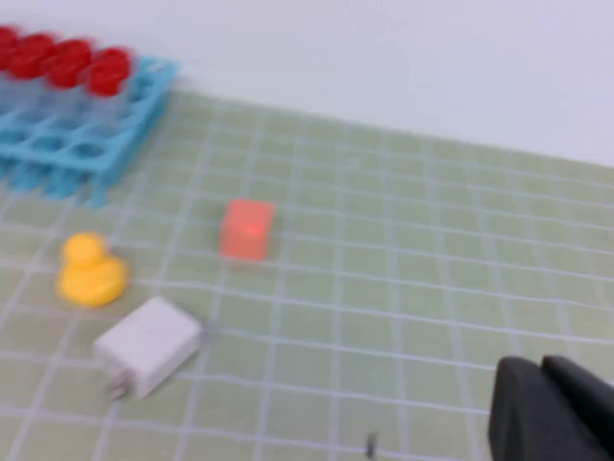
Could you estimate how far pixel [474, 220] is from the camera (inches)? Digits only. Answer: 23.5
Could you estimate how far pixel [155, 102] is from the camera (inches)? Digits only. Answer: 23.0
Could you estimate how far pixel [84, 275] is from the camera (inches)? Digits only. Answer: 17.1
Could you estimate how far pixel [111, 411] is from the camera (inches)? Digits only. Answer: 15.1
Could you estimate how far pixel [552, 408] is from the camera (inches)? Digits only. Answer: 3.6
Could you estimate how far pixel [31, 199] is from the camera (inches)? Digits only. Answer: 20.6
